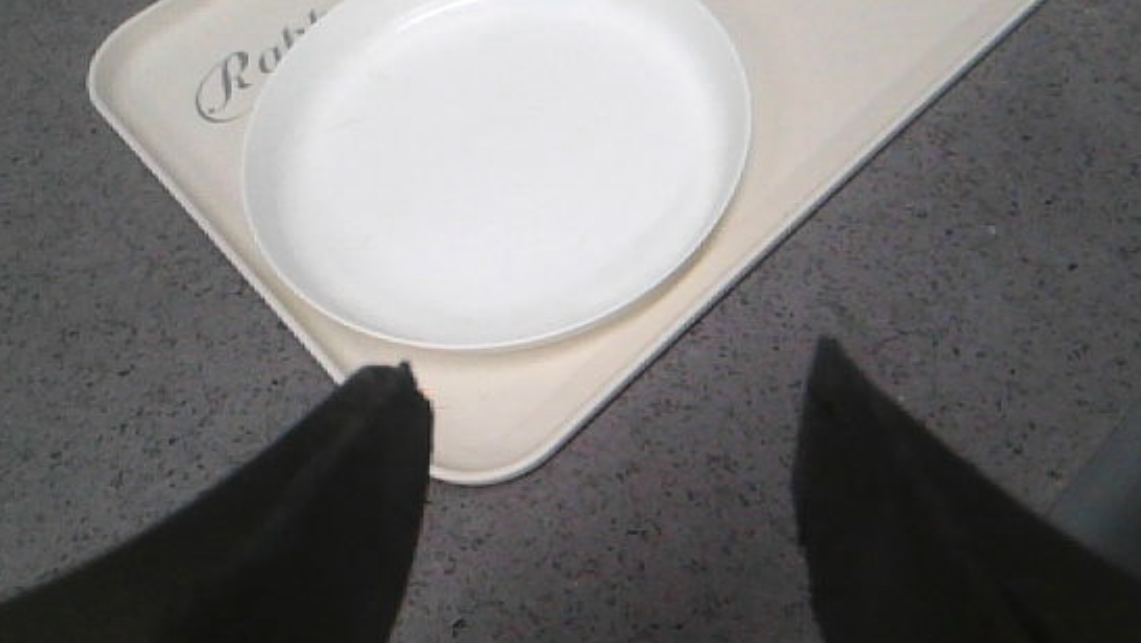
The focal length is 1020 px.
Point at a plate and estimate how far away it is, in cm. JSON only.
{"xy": [497, 147], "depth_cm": 38.1}
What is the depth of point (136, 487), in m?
0.32
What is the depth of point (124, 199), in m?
0.39
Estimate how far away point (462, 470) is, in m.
0.31
